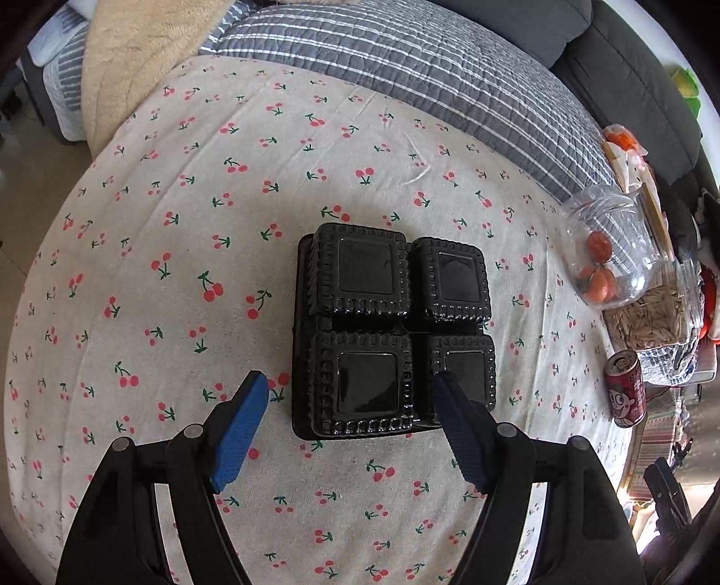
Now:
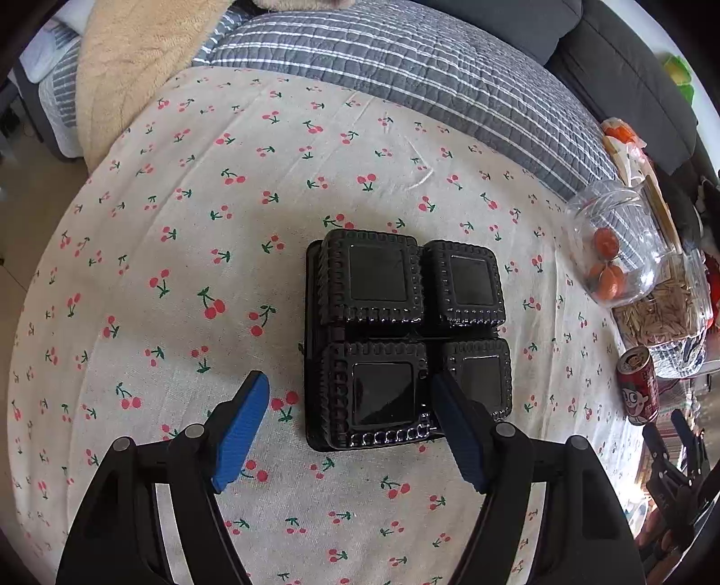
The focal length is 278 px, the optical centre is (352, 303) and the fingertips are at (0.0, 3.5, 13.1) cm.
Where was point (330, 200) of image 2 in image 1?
[328, 192]
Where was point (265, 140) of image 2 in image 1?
[267, 131]
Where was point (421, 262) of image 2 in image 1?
[409, 257]
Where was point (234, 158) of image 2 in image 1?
[237, 147]
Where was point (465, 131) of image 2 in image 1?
[465, 130]
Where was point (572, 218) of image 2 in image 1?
[565, 219]
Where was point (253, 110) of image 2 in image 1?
[257, 101]
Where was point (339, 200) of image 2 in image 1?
[336, 192]
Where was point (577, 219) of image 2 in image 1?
[570, 221]
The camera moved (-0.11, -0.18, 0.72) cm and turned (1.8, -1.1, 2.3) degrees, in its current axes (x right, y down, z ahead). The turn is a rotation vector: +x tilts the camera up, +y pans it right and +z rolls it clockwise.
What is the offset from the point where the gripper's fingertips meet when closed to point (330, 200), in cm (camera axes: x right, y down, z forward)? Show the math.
Match in image 1: (328, 192)
Lens distortion: small
Corrected for the turn = (328, 192) rotated by (-1.8, 1.1, -2.3) degrees = (329, 203)
Parallax in y = 203 − 200 = 3 px, too small to triangulate
Estimated depth ≈ 16.8 cm
Right of the camera ≈ -1.4 cm
Down from the camera ≈ -6.5 cm
Offset = (right, down, depth) − fingertips = (-1.4, -6.5, 16.8) − (0.0, 3.5, 13.1) = (-1.4, -10.0, 3.7) cm
Between the fingers? no
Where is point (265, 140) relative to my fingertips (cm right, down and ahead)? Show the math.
Match in image 1: (267, 131)
Lens distortion: too large to triangulate
Estimated depth ≈ 17.0 cm
Right of the camera ≈ -6.3 cm
Down from the camera ≈ -11.9 cm
Offset = (right, down, depth) − fingertips = (-6.3, -11.9, 17.0) − (0.0, 3.5, 13.1) = (-6.3, -15.4, 3.9) cm
Between the fingers? no
